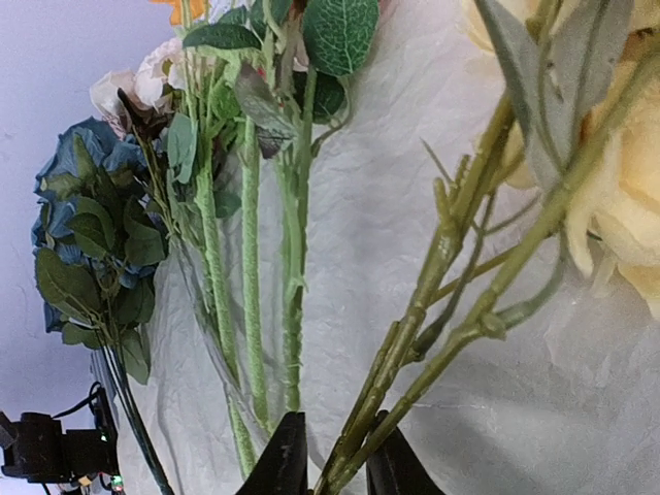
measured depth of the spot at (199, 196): 0.187 metres
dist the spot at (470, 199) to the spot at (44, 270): 0.270 metres
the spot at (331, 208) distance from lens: 0.143 metres
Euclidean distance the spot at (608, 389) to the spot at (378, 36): 0.159 metres
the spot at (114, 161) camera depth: 0.236 metres
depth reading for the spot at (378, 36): 0.140 metres
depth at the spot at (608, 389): 0.064 metres
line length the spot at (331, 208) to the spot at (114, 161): 0.202 metres
